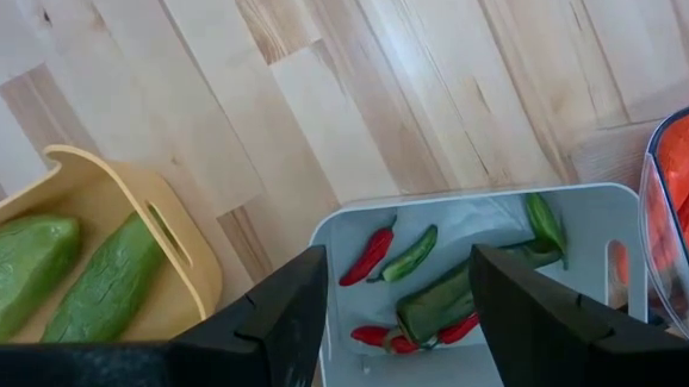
If the gripper had to move its fingertip point to the green cucumber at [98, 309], what x, y, z displacement in inches along the camera axes (x right, y down, z forward) would that be?
Answer: (-7.4, 2.2, 5.8)
Find the small green chilli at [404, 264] in the camera frame (x right, y down, z forward) and report its coordinates in inches.
Answer: (1.2, 2.0, 11.4)
